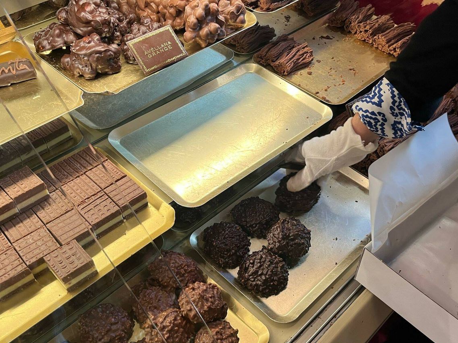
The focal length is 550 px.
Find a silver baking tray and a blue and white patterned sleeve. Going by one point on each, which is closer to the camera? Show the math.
Silver baking tray: pixel (218, 132), depth ≈ 93.0 cm
Blue and white patterned sleeve: pixel (385, 111), depth ≈ 74.8 cm
Depths: 74.8 < 93.0
Closer to the camera: blue and white patterned sleeve
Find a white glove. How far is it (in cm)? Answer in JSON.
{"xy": [327, 155], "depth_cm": 85.0}
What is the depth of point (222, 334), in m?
0.70
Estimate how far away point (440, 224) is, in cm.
89.6
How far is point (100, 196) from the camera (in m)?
0.72
